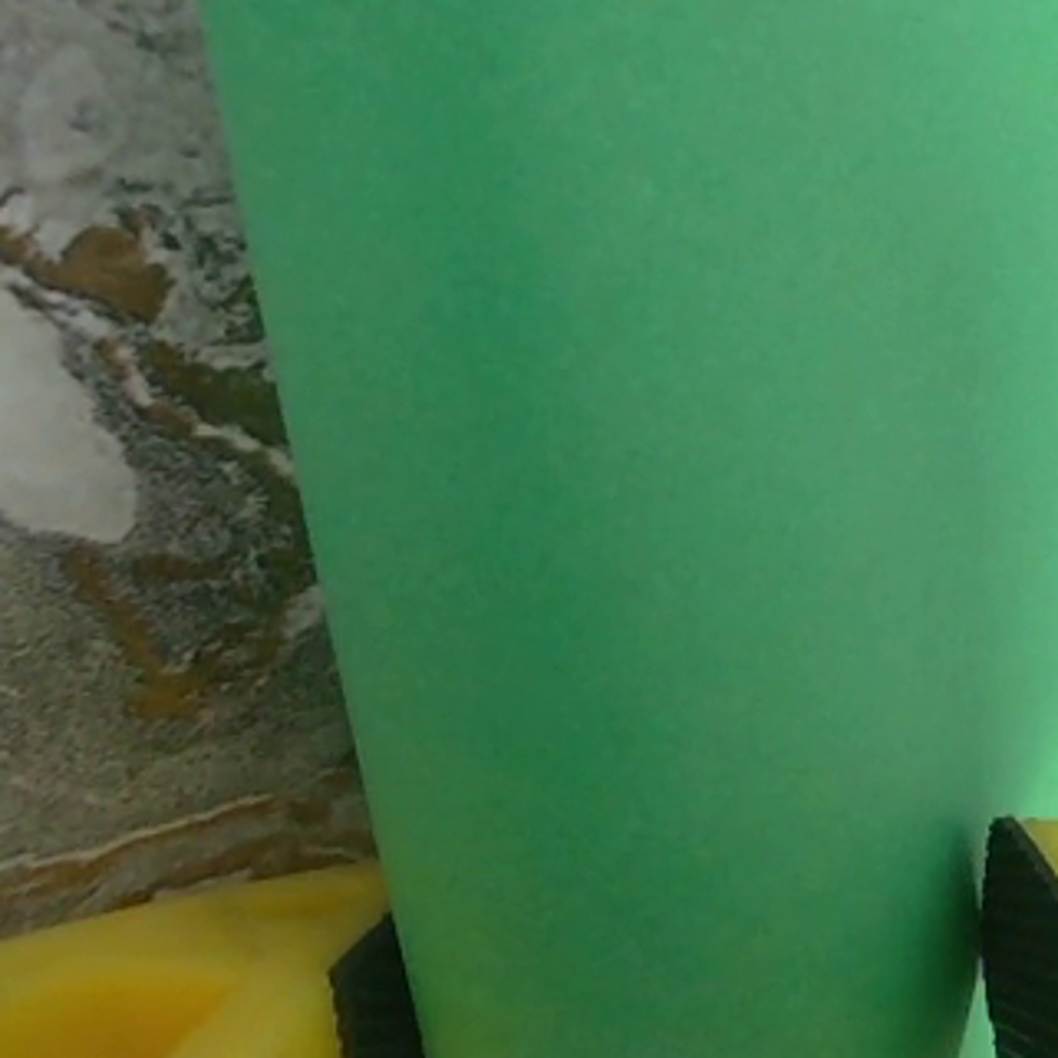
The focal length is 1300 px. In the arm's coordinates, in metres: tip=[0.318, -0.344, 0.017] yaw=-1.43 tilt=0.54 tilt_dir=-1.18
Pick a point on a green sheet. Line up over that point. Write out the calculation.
Green sheet: pixel (763, 222)
Going straight down, the gripper lands at: (706, 884)
Offset right in the image: about -0.002 m
Offset up in the image: about 0.050 m
Image right, in the arm's axes = (cos(yaw), sin(yaw)) = (cos(-1.43), sin(-1.43)) = (0.140, -0.990)
Image up, in the arm's axes = (-sin(yaw), cos(yaw)) = (0.990, 0.140)
Move = offset right * image right + offset up * image up = -0.002 * (0.140, -0.990) + 0.050 * (0.990, 0.140) = (0.049, 0.009) m
New position = tip + move = (0.318, -0.344) + (0.049, 0.009) = (0.367, -0.335) m
Length of the move = sqrt(0.049^2 + 0.009^2) = 0.050 m
Lined up before the move (within 0.02 m)? 0.050 >= 0.02, so no
